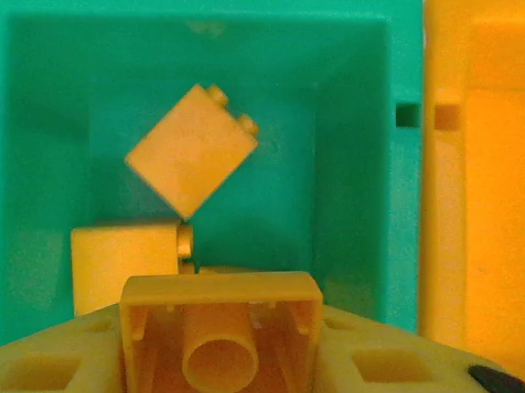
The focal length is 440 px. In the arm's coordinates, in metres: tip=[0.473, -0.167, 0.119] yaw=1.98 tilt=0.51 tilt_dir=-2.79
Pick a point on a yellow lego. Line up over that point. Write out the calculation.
Yellow lego: pixel (218, 347)
Spot straight below the gripper: (218, 325)
Error right in the image ~ -0.001 m
Error up in the image ~ 0.000 m
Image right, in the arm's axes = (cos(yaw), sin(yaw)) = (cos(1.98), sin(1.98)) = (-0.398, 0.917)
Image up, in the arm's axes = (-sin(yaw), cos(yaw)) = (-0.917, -0.398)
Move = error right * image right + error up * image up = -0.001 * (-0.398, 0.917) + 0.000 * (-0.917, -0.398) = (0.000, -0.001) m
New position = tip + move = (0.473, -0.167) + (0.000, -0.001) = (0.473, -0.168) m
Length of the move = sqrt(0.000**2 + (-0.001)**2) = 0.001 m
Lined up before the move (within 0.02 m)? 0.001 < 0.02, so yes
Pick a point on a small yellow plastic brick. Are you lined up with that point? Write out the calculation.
Small yellow plastic brick: pixel (196, 145)
Spot straight below the gripper: (218, 325)
Error right in the image ~ -0.005 m
Error up in the image ~ 0.046 m
Image right, in the arm's axes = (cos(yaw), sin(yaw)) = (cos(1.98), sin(1.98)) = (-0.398, 0.917)
Image up, in the arm's axes = (-sin(yaw), cos(yaw)) = (-0.917, -0.398)
Move = error right * image right + error up * image up = -0.005 * (-0.398, 0.917) + 0.046 * (-0.917, -0.398) = (-0.040, -0.023) m
New position = tip + move = (0.473, -0.167) + (-0.040, -0.023) = (0.433, -0.190) m
Length of the move = sqrt((-0.040)**2 + (-0.023)**2) = 0.046 m
Lined up (within 0.02 m)? 0.046 >= 0.02, so no
